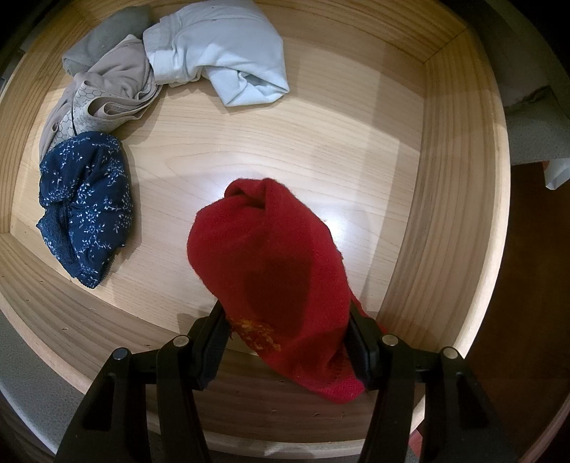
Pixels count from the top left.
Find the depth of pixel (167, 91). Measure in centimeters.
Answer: Around 10.6 cm.
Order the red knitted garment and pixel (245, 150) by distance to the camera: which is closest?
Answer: That would be the red knitted garment.
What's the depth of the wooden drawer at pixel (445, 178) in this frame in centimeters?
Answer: Estimated at 10.2 cm.
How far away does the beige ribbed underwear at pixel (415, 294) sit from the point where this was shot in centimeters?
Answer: No beige ribbed underwear in view, so I can't say.
